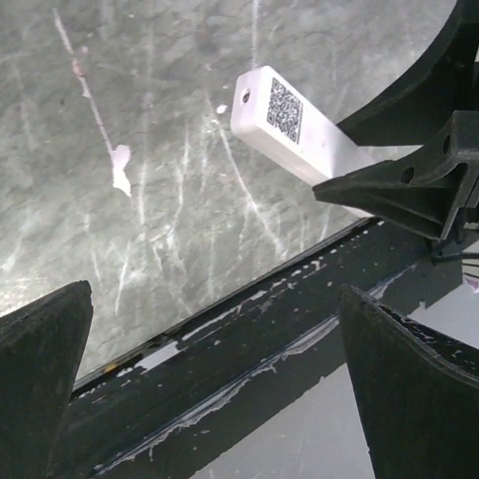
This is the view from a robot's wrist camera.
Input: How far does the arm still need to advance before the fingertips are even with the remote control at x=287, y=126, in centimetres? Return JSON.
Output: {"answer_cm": 10.8}
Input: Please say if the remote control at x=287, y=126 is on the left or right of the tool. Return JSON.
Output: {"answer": "right"}
